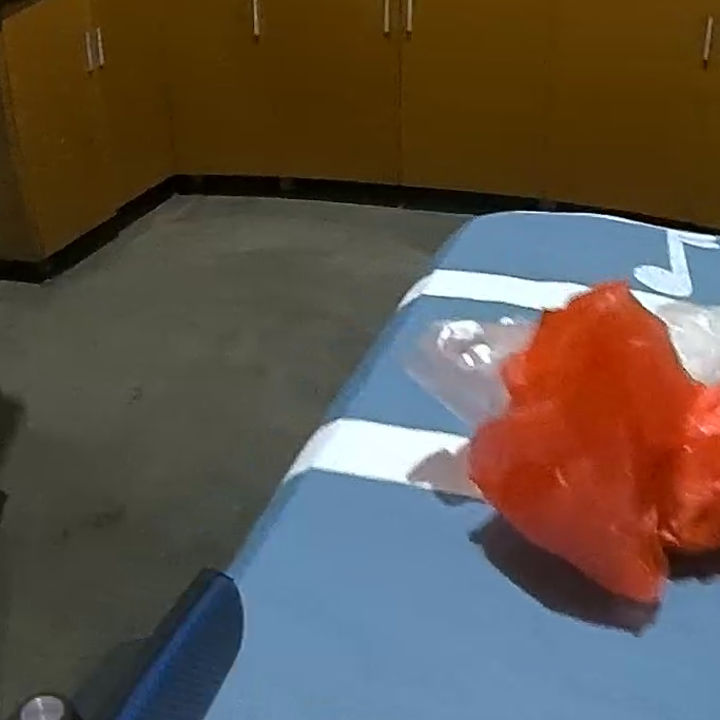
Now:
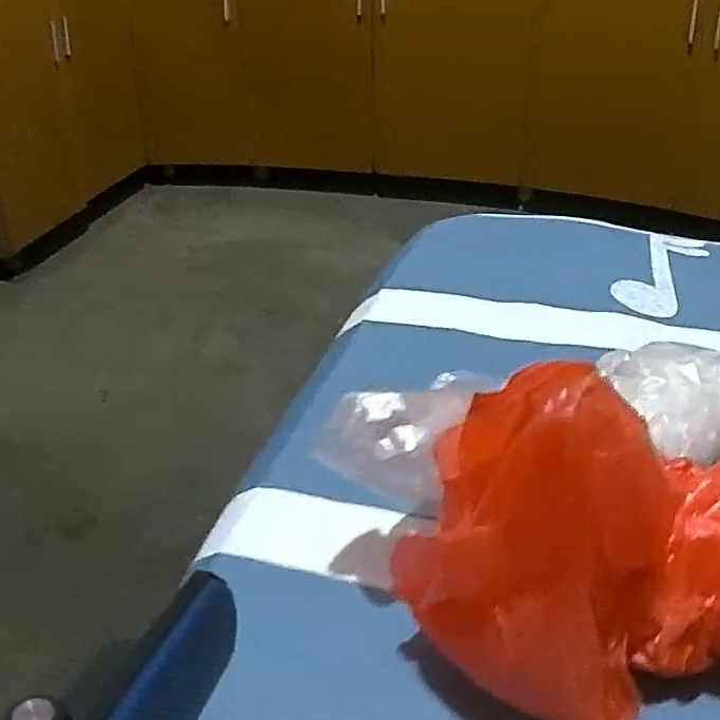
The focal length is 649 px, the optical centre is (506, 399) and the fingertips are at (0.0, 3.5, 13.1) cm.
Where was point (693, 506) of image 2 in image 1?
[704, 407]
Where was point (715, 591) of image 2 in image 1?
out of view
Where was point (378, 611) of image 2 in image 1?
[450, 510]
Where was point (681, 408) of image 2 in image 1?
[694, 349]
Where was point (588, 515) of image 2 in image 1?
[628, 397]
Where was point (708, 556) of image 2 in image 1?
[718, 447]
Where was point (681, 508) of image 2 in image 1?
[695, 408]
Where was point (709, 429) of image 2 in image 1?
[717, 368]
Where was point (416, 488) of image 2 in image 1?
[484, 409]
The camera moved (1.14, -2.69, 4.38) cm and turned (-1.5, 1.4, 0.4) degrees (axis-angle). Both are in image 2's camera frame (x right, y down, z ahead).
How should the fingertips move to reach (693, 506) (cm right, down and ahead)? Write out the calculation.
In image 1: (704, 407)
Lens distortion: small
Without the rotation = (704, 407) rotated by (1.5, -1.4, -0.4) degrees = (687, 389)
Disparity in y = 389 - 506 = -117 px
Pixels from centre = 389 - 399 = -10 px
Depth = (focal length × move down - pixels from centre × move ahead) / disparity = (649 × (-2.69) - (-10) × 4.38) / (-117) = (-1745.81 - (-43.8)) / (-117) = -1702.01 / (-117) = 14.5 cm
Right of the camera ≈ 4.4 cm
Down from the camera ≈ 2.5 cm
From the fingertips = (right, down, depth) - fingertips = (4.4, 2.5, 14.5) - (0.0, 3.5, 13.1) = (4.4, -1.0, 1.4) cm
If I closed now, would that point be between the fingertips? no
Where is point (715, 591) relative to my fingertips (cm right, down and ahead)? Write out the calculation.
In image 1: out of view, so can't triangulate
Estimated depth ≈ 14.0 cm
Right of the camera ≈ 4.8 cm
Down from the camera ≈ 4.4 cm
From the fingertips = (right, down, depth) - fingertips = (4.8, 4.4, 14.0) - (0.0, 3.5, 13.1) = (4.8, 0.9, 0.9) cm
If I closed now, would that point be between the fingertips? maybe
